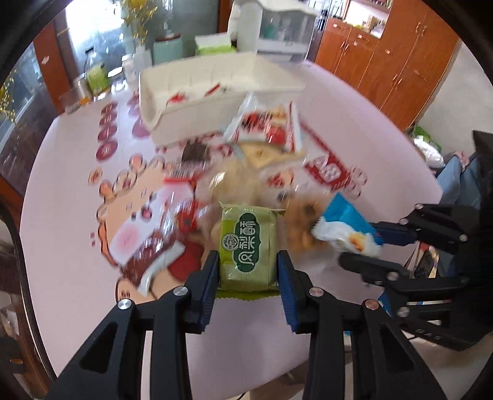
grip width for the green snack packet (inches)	1.4
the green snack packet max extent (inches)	2.2
